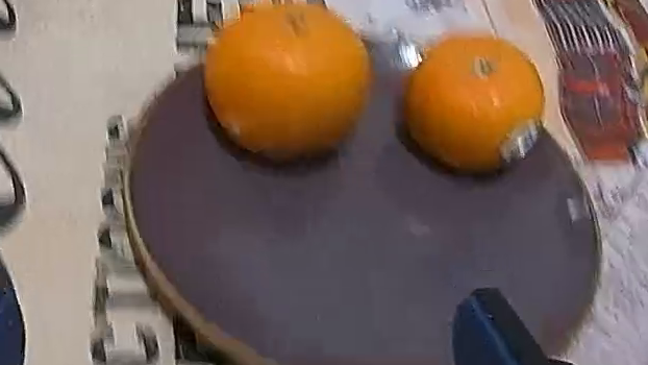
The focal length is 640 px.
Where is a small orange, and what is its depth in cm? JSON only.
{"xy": [289, 72], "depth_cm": 24.2}
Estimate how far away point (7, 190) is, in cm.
24.6
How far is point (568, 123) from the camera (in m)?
0.294
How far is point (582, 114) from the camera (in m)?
0.299
